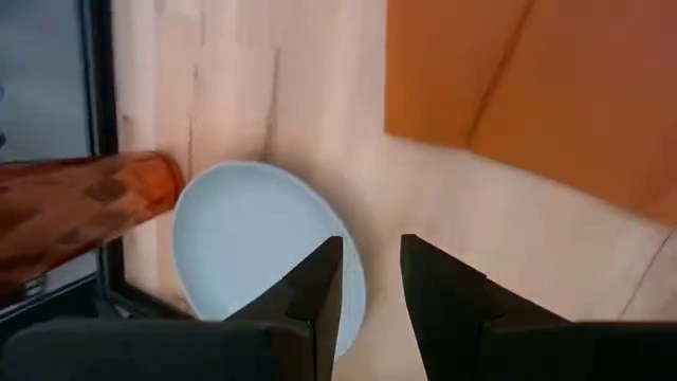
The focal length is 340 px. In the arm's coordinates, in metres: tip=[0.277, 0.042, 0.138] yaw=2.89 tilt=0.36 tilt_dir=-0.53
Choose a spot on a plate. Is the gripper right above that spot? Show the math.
Plate: at (255, 220)
Where the gripper would land: (427, 172)
Offset right in the picture ~ -0.150 m
Offset up in the picture ~ -0.054 m
Picture right, in the arm's axes = (cos(yaw), sin(yaw)) = (cos(2.89), sin(2.89)) = (-0.969, 0.249)
Picture up, in the arm's axes = (-sin(yaw), cos(yaw)) = (-0.249, -0.969)
Move = offset right * picture right + offset up * picture up = -0.150 * (-0.969, 0.249) + (-0.054) * (-0.249, -0.969) = (0.159, 0.015) m
Target = tip + move = (0.277, 0.042) + (0.159, 0.015) = (0.436, 0.057) m
Distance to move = sqrt(0.159**2 + 0.015**2) = 0.160 m
Lined up (within 0.02 m)? 0.160 >= 0.02, so no
